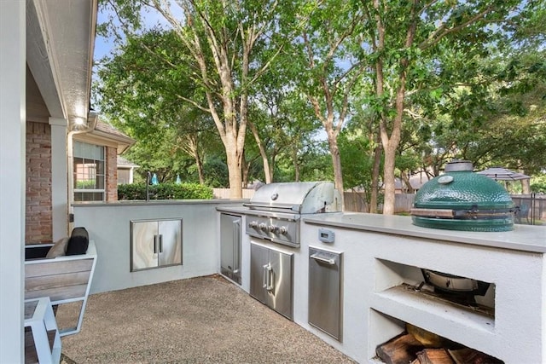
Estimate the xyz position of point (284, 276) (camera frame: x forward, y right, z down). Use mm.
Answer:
(3275, 127, 1042)

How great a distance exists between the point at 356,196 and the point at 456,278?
12.4 meters

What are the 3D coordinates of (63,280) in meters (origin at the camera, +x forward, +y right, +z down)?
(2.69, -1.89, 0.89)

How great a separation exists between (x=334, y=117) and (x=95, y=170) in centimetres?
815

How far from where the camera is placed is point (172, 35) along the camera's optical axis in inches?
373

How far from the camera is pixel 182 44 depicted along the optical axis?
31.0 feet

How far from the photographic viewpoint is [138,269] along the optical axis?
14.1 ft

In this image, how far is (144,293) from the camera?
13.2 feet

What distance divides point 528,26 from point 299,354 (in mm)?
7644

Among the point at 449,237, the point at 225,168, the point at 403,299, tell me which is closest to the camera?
the point at 449,237

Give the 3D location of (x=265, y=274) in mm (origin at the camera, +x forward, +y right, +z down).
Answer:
(3562, -87, 1113)

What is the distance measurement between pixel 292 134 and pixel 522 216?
925cm

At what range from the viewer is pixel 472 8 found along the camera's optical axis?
603 cm

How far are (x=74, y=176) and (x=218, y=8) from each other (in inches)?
216

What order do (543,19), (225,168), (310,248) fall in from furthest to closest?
(225,168), (543,19), (310,248)

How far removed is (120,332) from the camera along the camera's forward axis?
2947mm

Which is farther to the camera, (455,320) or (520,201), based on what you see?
(520,201)

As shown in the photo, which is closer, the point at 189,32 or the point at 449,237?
the point at 449,237

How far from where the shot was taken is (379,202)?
13.5 m

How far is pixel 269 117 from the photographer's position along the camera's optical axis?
13219 mm

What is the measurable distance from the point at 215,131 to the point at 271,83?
5.62 metres

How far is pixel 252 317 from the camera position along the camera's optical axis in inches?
130
